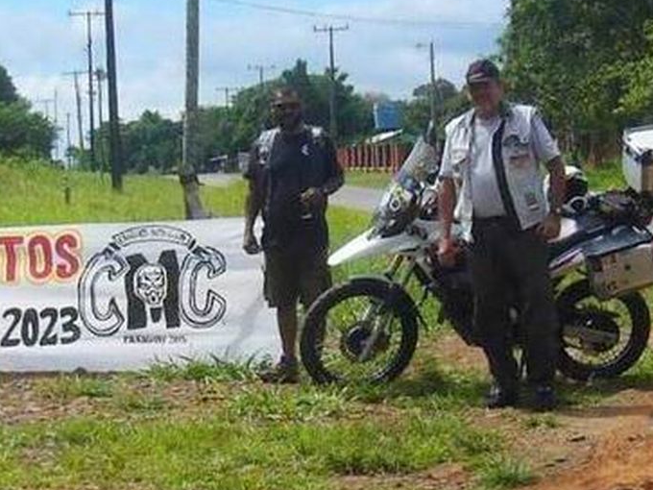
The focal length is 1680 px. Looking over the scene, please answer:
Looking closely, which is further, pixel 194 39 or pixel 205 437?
pixel 194 39

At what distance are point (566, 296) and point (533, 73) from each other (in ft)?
139

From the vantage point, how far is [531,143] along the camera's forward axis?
8866 mm

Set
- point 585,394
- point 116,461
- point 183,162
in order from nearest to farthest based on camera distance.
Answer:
point 116,461
point 585,394
point 183,162

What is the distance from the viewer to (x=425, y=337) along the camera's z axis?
1170 cm

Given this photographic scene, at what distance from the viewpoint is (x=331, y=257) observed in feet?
33.3

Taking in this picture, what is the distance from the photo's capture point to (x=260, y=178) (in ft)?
33.0

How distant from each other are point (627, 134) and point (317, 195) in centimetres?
207

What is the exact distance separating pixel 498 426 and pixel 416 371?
5.48 feet

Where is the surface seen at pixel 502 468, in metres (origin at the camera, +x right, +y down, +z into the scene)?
(0.75, 0.96, 7.28)

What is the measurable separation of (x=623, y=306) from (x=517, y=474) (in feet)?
9.44

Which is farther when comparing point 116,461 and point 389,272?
point 389,272

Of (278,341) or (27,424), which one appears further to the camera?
(278,341)

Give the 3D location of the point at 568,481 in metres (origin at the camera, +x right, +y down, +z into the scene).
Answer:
(1.01, 0.99, 7.11)

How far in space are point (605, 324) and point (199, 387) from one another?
2.43 meters

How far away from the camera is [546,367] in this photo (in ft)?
29.4

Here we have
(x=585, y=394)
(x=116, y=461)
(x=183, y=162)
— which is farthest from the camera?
(x=183, y=162)

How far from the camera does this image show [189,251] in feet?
36.3

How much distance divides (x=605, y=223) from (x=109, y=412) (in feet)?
9.86

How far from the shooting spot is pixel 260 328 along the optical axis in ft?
36.0

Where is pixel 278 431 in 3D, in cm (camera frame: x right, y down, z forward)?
(-23, 91, 819)

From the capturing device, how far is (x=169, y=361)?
1078 centimetres

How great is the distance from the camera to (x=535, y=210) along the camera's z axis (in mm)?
8893
